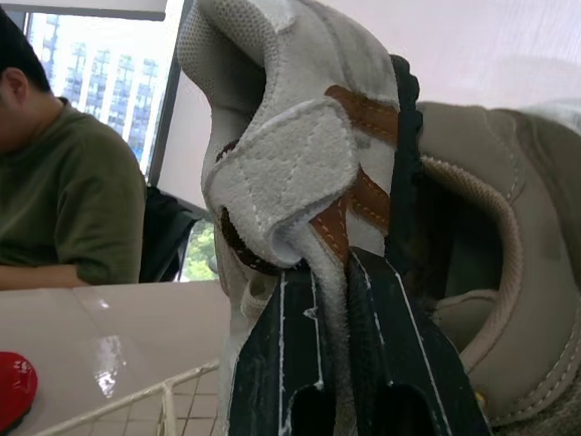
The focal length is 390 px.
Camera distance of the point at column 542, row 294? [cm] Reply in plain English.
I'd estimate 9.4 cm.

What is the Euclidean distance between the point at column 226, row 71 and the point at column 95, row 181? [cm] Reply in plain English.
About 77.8 cm.

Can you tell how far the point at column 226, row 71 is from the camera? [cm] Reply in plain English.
10.9 cm, roughly.

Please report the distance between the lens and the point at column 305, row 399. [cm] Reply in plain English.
5.8 cm or so.

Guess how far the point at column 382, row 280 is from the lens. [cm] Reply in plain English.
Estimated at 7.4 cm.

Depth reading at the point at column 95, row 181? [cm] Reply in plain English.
Somewhere near 79.2 cm.

